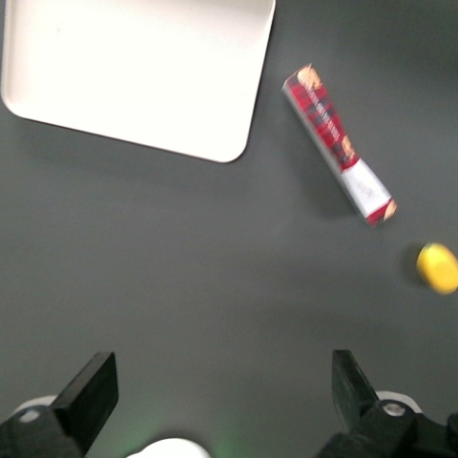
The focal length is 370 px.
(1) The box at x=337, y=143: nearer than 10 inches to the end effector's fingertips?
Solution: No
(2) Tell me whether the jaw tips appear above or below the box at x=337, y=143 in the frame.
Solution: Below
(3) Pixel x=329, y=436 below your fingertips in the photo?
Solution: Yes
